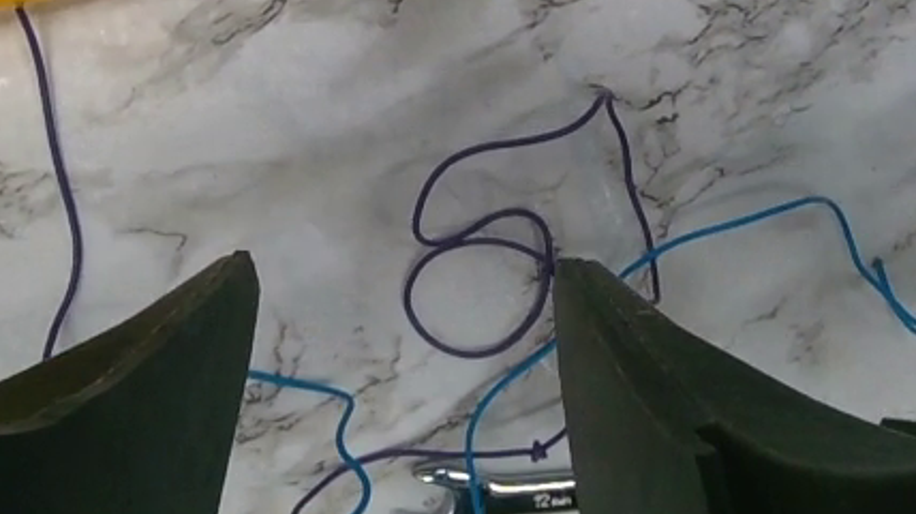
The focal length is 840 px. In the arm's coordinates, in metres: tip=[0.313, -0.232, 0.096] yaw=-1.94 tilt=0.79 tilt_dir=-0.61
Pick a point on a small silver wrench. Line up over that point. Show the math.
Small silver wrench: at (548, 491)
Where the gripper would land: (356, 213)
Offset right in the image ≈ 0.056 m
Offset up in the image ≈ -0.087 m
Image right, in the arm's axes = (cos(yaw), sin(yaw)) = (cos(-1.94), sin(-1.94)) = (-0.361, -0.933)
Image up, in the arm's axes = (-sin(yaw), cos(yaw)) = (0.933, -0.361)
Move = offset right × image right + offset up × image up = 0.056 × (-0.361, -0.933) + (-0.087) × (0.933, -0.361) = (-0.101, -0.021) m
New position = tip + move = (0.313, -0.232) + (-0.101, -0.021) = (0.212, -0.253) m
Distance to move = √((-0.101)² + (-0.021)²) = 0.103 m
Lined up before moving (within 0.02 m)? 0.103 ≥ 0.02, so no
